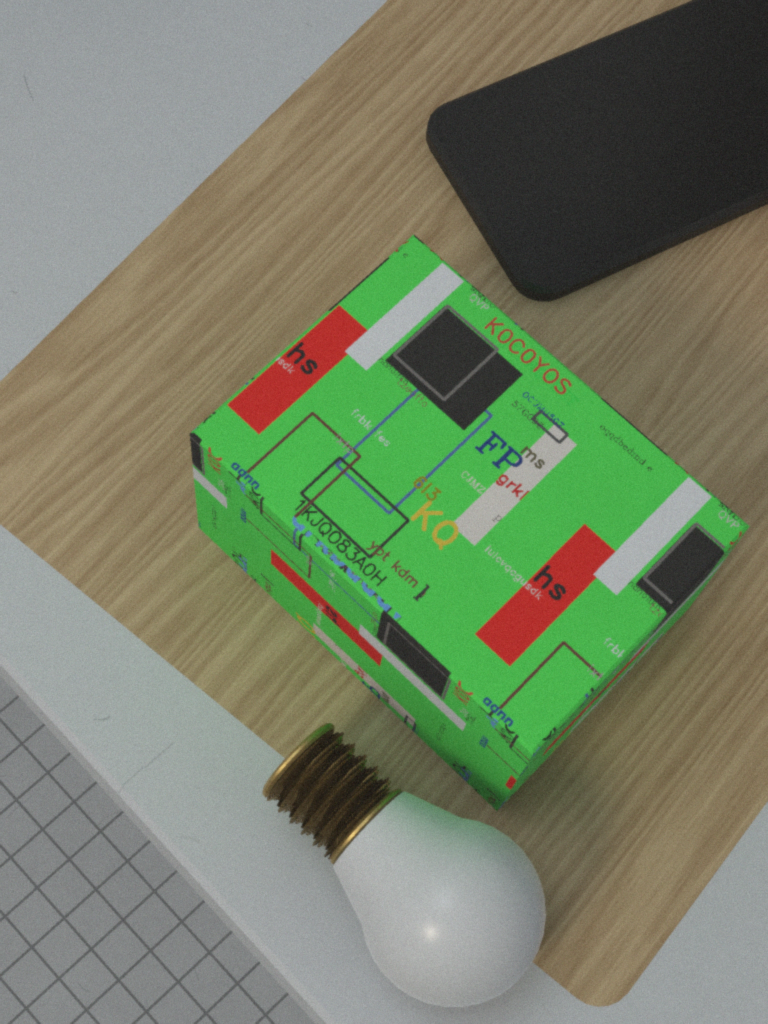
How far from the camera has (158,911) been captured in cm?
111.0

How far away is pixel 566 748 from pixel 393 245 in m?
0.160

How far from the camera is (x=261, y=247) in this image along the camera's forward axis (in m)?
0.516

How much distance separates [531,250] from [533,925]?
0.202 meters

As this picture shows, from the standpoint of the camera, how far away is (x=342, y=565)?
41.1cm

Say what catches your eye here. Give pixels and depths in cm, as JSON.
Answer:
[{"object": "bulb", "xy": [416, 876], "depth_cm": 41.0}]

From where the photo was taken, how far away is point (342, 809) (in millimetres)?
424

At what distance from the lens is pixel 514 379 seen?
432mm

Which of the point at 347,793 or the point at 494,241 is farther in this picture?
the point at 494,241

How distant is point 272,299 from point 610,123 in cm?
11.8

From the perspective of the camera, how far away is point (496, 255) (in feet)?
1.696

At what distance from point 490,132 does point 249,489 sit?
16.8cm

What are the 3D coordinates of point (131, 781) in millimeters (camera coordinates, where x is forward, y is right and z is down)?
(456, -66, 71)

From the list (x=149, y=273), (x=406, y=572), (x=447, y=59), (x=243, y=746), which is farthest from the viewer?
(x=447, y=59)

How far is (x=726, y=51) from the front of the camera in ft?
1.780

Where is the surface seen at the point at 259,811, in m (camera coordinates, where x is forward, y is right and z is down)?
(0.456, -0.033, 0.079)

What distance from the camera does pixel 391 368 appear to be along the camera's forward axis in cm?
43.0

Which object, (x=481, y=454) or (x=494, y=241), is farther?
(x=494, y=241)
